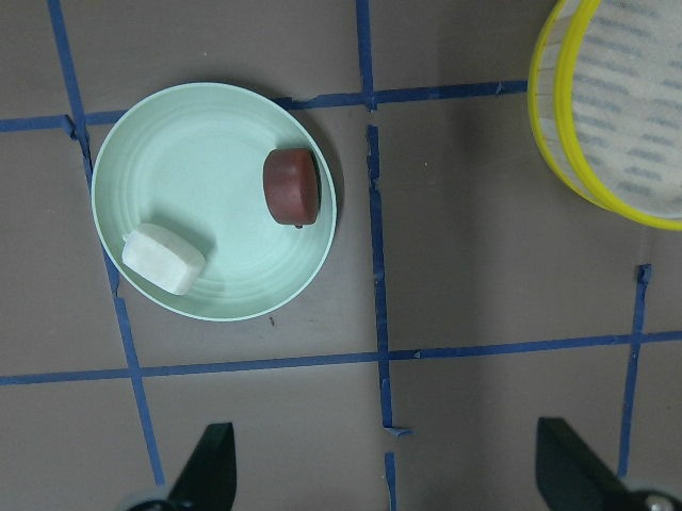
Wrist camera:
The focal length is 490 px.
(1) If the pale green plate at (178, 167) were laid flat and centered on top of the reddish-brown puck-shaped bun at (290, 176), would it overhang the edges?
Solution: yes
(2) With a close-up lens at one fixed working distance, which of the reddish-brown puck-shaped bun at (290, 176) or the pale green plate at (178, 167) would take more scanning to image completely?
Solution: the pale green plate
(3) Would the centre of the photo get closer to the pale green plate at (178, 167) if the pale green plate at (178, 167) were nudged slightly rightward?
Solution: yes
